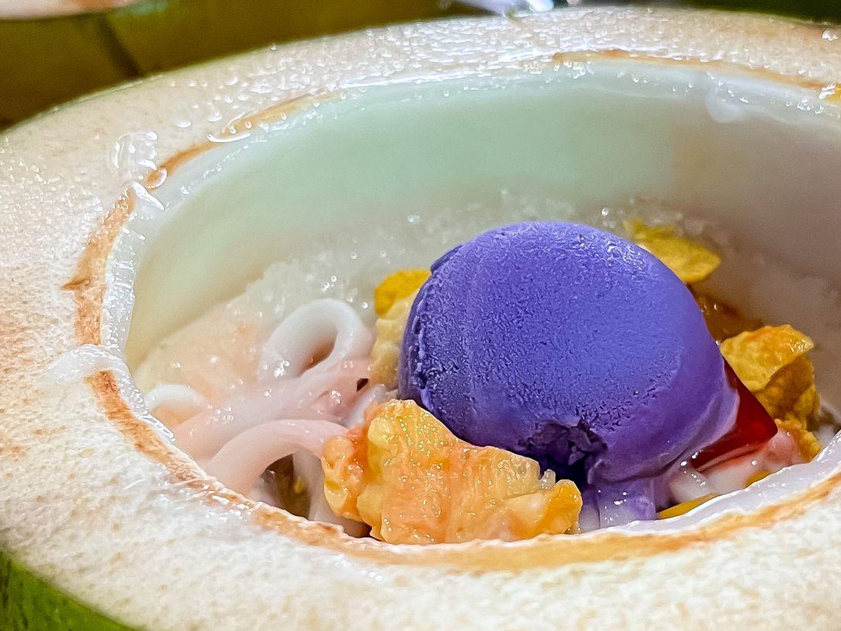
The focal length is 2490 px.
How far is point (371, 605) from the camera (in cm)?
28.2
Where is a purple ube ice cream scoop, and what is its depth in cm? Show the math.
Location: (567, 356)
Edge pixels: (416, 298), (731, 418)
Apparent size = √((731 − 416)² + (418 − 298)²) = 337 px
Real size ≈ 4.5 cm
Depth = focal length × real size ÷ apparent size = 2490 × 4.5 ÷ 337 = 33.2 cm
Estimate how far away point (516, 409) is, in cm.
33.5
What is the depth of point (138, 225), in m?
0.348
